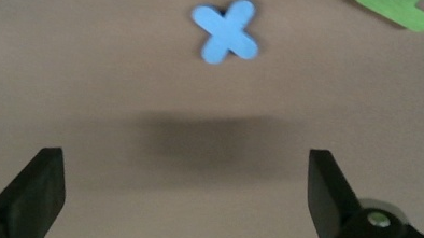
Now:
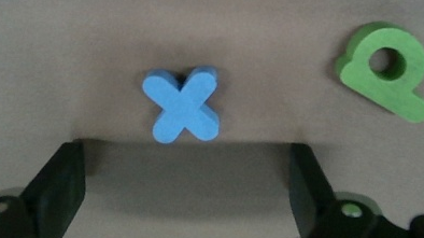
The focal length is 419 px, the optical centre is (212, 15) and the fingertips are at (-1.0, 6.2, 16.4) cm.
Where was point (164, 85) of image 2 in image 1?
[212, 14]
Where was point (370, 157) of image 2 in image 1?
[383, 67]
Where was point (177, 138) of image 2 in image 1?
[222, 58]
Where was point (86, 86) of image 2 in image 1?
[145, 22]
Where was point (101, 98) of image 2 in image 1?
[158, 31]
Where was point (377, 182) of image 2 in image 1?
[390, 90]
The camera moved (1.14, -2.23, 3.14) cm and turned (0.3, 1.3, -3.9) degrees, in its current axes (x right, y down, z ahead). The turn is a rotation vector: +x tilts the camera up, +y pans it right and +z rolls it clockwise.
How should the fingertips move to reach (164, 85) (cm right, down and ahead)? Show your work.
In image 1: (212, 14)
Lens distortion: small
Without the rotation = (212, 14) rotated by (-0.3, -1.3, 3.9) degrees = (202, 16)
Parallax in y = 16 - 85 = -69 px
Pixels from centre = 16 - 15 = 1 px
Depth = (focal length * move down - pixels from centre * move ahead) / parallax = (419 * (-2.23) - 1 * 3.14) / (-69) = (-934.37 - 3.14) / (-69) = -937.51 / (-69) = 13.6 cm
Right of the camera = (x - centre x) * depth / focal length = (164 - 212) * 13.6 / 419 = -1.6 cm
Down from the camera = (y - centre y) * depth / focal length = (85 - 15) * 13.6 / 419 = 2.3 cm
Offset = (right, down, depth) - fingertips = (-1.6, 2.3, 13.6) - (-1.0, 6.2, 16.4) = (-0.6, -3.9, -2.8) cm
Between the fingers? no
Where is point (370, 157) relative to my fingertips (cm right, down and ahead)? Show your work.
In image 1: (383, 67)
Lens distortion: small
Without the rotation = (383, 67) rotated by (-0.3, -1.3, 3.9) degrees = (368, 80)
Parallax in y = 80 - 157 = -77 px
Pixels from centre = 80 - 15 = 65 px
Depth = (focal length * move down - pixels from centre * move ahead) / parallax = (419 * (-2.23) - 65 * 3.14) / (-77) = (-934.37 - 204.1) / (-77) = -1138.47 / (-77) = 14.8 cm
Right of the camera = (x - centre x) * depth / focal length = (370 - 212) * 14.8 / 419 = 5.6 cm
Down from the camera = (y - centre y) * depth / focal length = (157 - 15) * 14.8 / 419 = 5.0 cm
Offset = (right, down, depth) - fingertips = (5.6, 5.0, 14.8) - (-1.0, 6.2, 16.4) = (6.6, -1.2, -1.6) cm
Between the fingers? no
